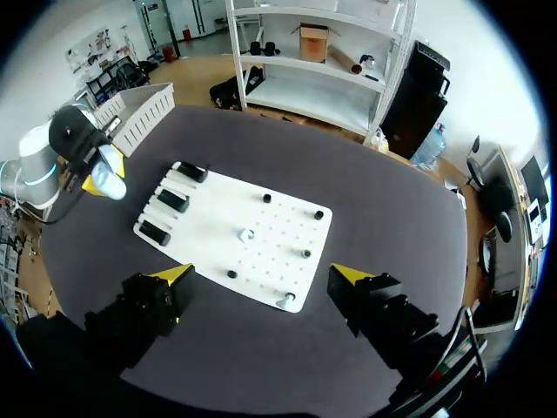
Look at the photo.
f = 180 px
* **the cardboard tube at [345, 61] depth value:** 36 inches
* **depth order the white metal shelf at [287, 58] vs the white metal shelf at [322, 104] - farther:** the white metal shelf at [322, 104]
